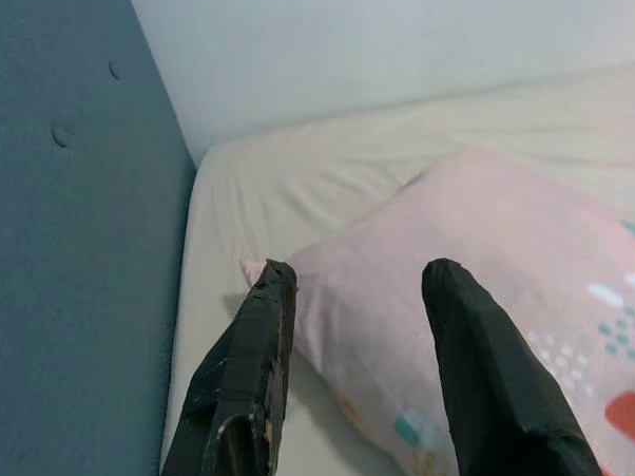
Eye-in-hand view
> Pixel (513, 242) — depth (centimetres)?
Around 37.7 cm.
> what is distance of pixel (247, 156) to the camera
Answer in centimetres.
Around 84.2 cm.
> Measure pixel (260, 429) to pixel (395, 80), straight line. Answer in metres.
Around 0.912 m.
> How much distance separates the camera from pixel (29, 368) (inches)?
Around 11.7 in.
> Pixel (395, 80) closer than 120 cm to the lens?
Yep.
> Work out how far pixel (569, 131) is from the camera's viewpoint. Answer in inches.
Around 31.3 in.
